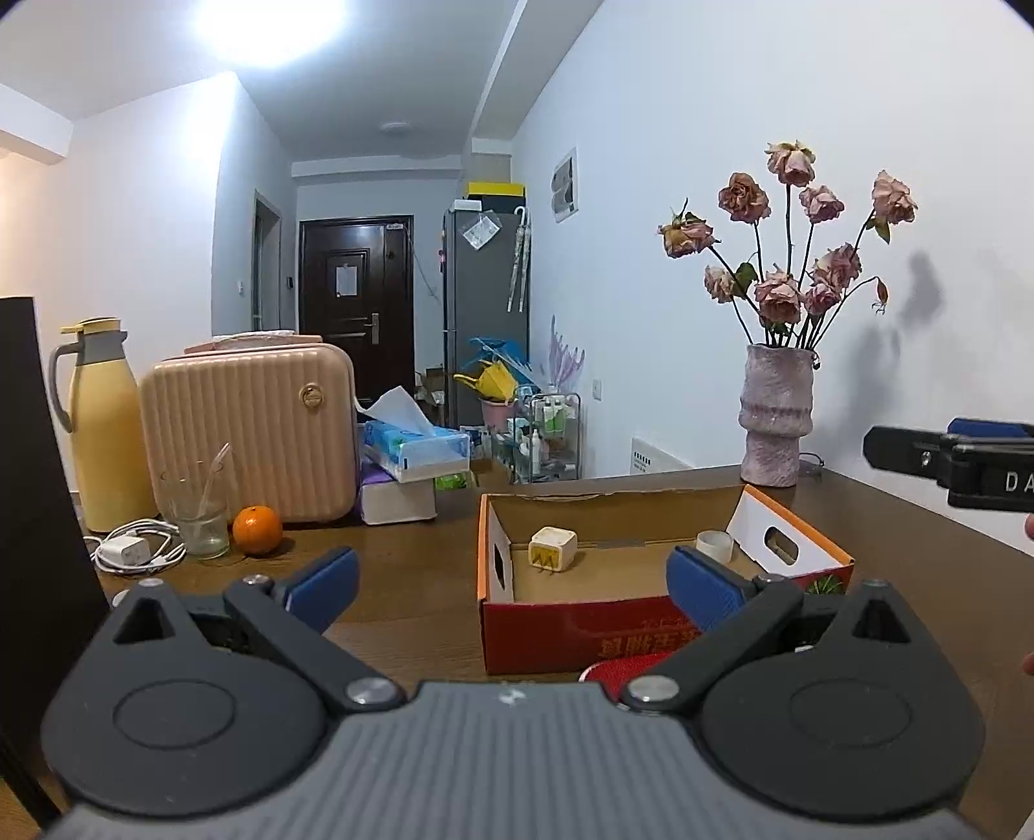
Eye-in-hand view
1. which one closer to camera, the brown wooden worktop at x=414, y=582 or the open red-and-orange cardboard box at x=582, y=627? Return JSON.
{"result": "open red-and-orange cardboard box"}
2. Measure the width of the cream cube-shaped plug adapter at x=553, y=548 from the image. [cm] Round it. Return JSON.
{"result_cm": 5}
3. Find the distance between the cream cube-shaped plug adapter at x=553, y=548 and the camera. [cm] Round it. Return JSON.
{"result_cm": 50}
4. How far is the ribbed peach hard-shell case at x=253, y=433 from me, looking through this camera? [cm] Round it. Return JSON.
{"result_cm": 55}
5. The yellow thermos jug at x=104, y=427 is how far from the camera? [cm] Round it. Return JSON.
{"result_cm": 50}
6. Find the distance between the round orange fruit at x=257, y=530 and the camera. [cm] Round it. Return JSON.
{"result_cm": 50}
